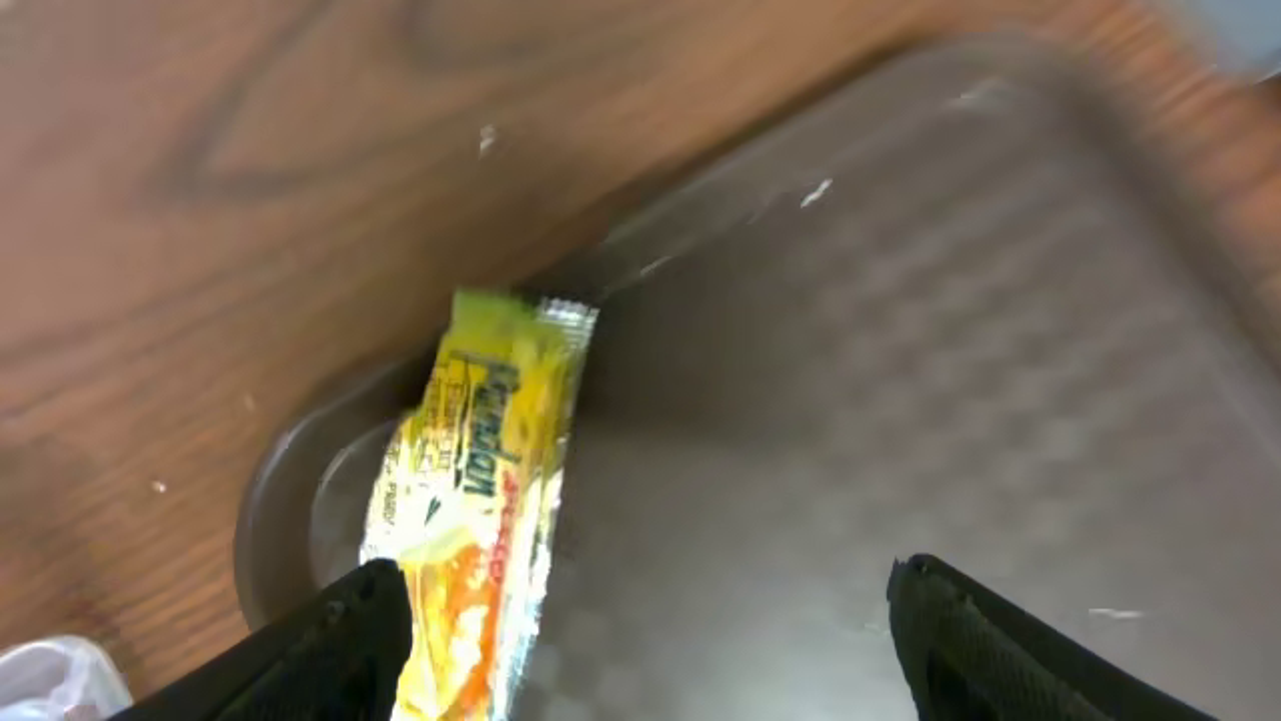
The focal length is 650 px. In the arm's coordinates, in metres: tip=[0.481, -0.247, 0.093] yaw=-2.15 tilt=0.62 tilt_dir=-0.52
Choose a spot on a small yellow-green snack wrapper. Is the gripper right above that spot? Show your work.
Small yellow-green snack wrapper: pixel (483, 503)
Where the gripper would land: (655, 533)
Gap right in the image ≈ -0.047 m
Gap up in the image ≈ 0.008 m
Image right, in the arm's axes = (cos(yaw), sin(yaw)) = (cos(-2.15), sin(-2.15)) = (-0.547, -0.837)
Image up, in the arm's axes = (-sin(yaw), cos(yaw)) = (0.837, -0.547)
Move = gap right × image right + gap up × image up = -0.047 × (-0.547, -0.837) + 0.008 × (0.837, -0.547) = (0.032, 0.035) m
Goal = tip + move = (0.481, -0.247) + (0.032, 0.035) = (0.513, -0.212) m
Length of the move = √(0.032² + 0.035²) = 0.047 m
Lined up (within 0.02 m)? 0.047 ≥ 0.02, so no
